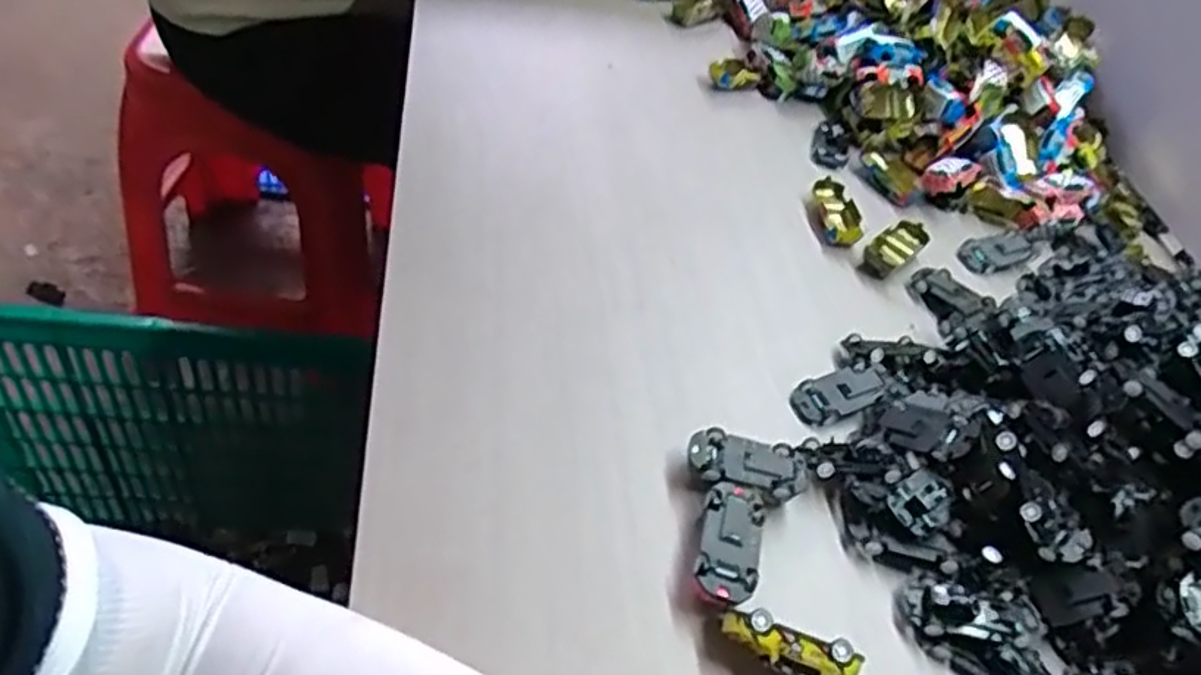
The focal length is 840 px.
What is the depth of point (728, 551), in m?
0.406
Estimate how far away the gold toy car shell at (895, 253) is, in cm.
62.5
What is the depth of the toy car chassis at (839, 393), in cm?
51.3
